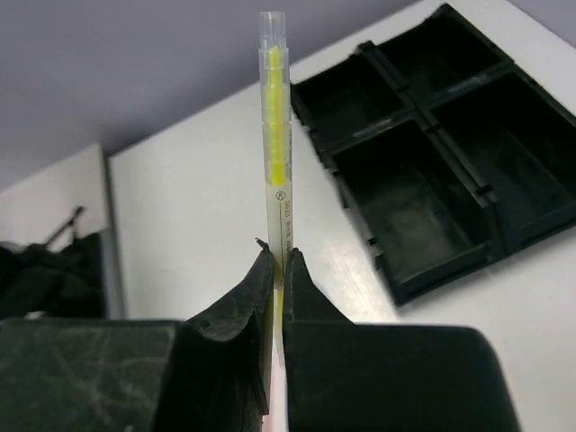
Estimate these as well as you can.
- For this image, determine the depth of the point at <293, 256>. In mm, please. Leave out the unit.
= 132
- For this image, determine the depth of the point at <208, 276>. In mm, please. Leave out the unit.
= 462
- For this image, determine the depth of the point at <371, 62>. In mm, please. Leave out the unit.
= 457
- For this image, determine the depth of the point at <517, 19>. In mm, please. Leave out the unit.
= 526
